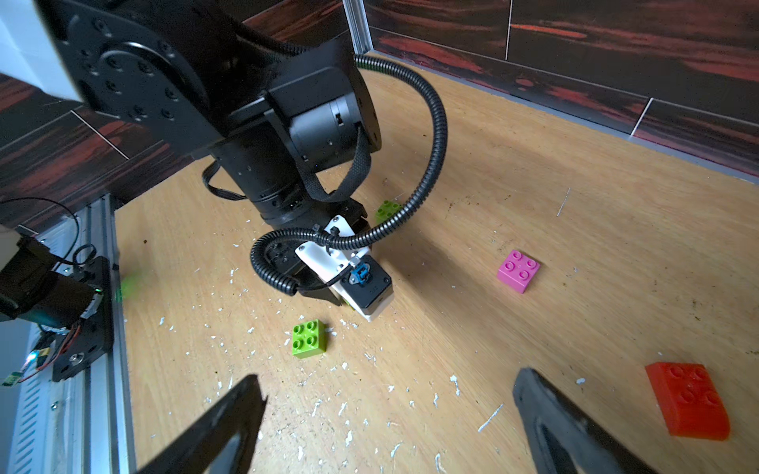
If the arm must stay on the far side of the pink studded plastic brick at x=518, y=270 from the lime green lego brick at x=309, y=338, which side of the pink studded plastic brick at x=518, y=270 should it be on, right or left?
right
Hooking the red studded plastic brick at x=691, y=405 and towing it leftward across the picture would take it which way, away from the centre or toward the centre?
toward the centre
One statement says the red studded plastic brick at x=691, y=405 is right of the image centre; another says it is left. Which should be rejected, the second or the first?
the second
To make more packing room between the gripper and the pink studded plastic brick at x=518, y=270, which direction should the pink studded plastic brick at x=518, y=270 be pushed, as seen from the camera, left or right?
right
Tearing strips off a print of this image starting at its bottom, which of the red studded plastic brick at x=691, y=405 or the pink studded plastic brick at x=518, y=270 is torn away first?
the red studded plastic brick
